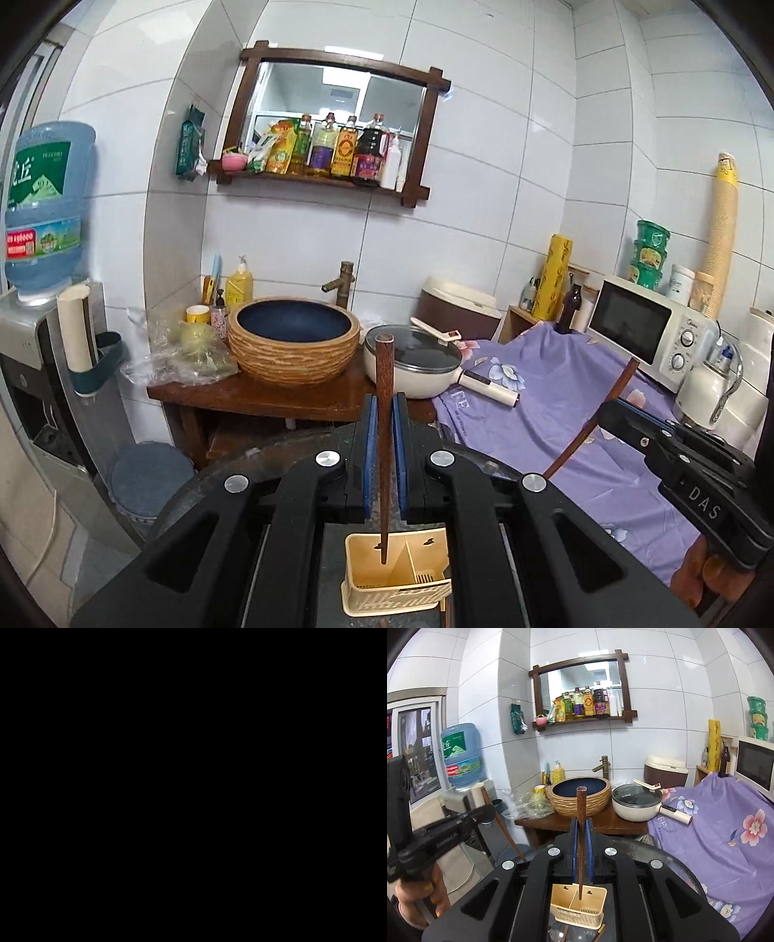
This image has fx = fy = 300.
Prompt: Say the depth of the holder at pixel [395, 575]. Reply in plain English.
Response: The depth at the holder at pixel [395, 575] is 10.9 in.

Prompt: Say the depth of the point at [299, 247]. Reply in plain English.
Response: The depth at the point at [299, 247] is 39.0 in.

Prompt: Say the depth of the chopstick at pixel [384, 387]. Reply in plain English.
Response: The depth at the chopstick at pixel [384, 387] is 4.6 in.

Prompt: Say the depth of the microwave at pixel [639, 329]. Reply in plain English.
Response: The depth at the microwave at pixel [639, 329] is 27.4 in.

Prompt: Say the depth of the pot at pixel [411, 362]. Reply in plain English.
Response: The depth at the pot at pixel [411, 362] is 29.5 in.

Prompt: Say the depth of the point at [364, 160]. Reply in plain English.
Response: The depth at the point at [364, 160] is 32.0 in.

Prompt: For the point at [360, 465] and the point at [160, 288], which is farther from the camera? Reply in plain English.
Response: For the point at [360, 465] versus the point at [160, 288], the deeper object is the point at [160, 288].

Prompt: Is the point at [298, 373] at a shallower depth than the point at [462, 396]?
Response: Yep

